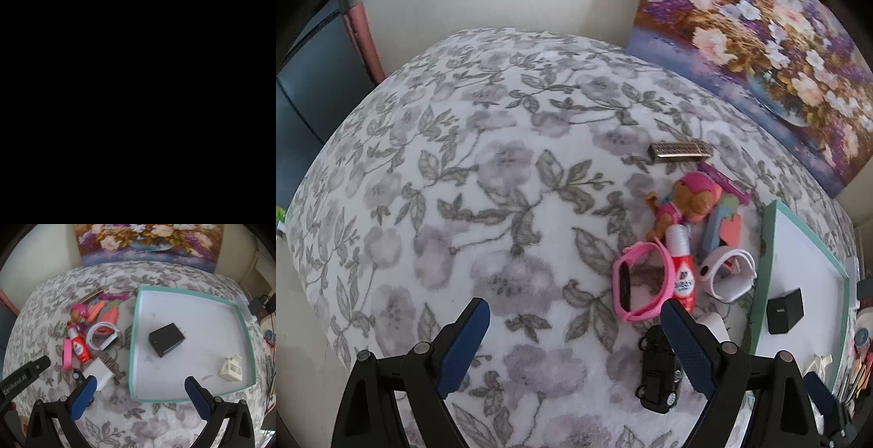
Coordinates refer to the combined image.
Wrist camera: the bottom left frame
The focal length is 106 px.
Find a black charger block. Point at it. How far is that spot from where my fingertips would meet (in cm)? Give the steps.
Where the fingertips would meet: at (140, 374), depth ≈ 12.9 cm
Black charger block: at (166, 342), depth ≈ 16.8 cm
Ahead = object depth - fingertip depth = 16.8 - 12.9 = 3.9 cm
Right of the fingertips ≈ 4.2 cm
Down from the fingertips ≈ -4.2 cm
Distance = √(ahead² + right² + down²) = √(3.9² + 4.2² + (-4.2)²) = 7.1 cm
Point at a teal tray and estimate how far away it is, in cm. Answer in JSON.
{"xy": [132, 334], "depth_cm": 17.6}
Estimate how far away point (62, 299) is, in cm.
27.4
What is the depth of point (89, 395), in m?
0.084
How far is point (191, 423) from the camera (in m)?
0.141
